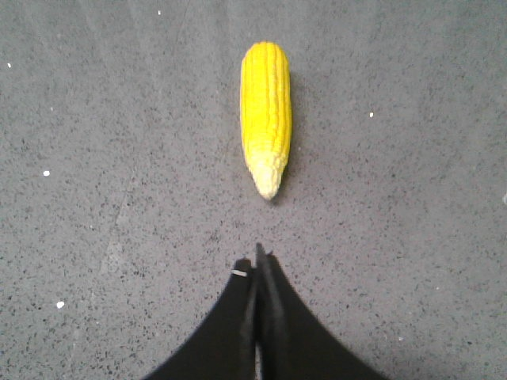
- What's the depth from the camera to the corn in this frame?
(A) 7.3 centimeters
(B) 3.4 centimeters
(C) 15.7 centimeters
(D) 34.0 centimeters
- (D) 34.0 centimeters
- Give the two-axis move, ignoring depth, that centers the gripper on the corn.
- right by 0.9 centimeters and up by 0.4 centimeters
